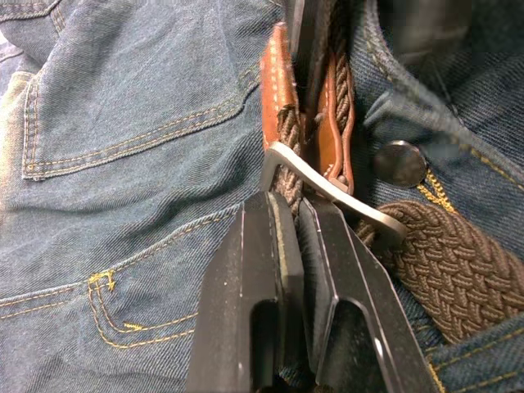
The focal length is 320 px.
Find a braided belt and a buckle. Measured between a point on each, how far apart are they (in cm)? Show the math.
Braided belt: at (458, 263), depth ≈ 7.9 cm
Buckle: at (327, 184), depth ≈ 7.9 cm
Difference across the image ≈ 3.8 cm
Depth difference = 7.9 - 7.9 = 0.0 cm
Straight-line distance = √(difference across the image² + depth difference²) = √(3.8² + 0.0²) = 3.8 cm
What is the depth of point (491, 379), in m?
0.071
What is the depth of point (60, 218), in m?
0.188
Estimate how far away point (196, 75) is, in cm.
17.2
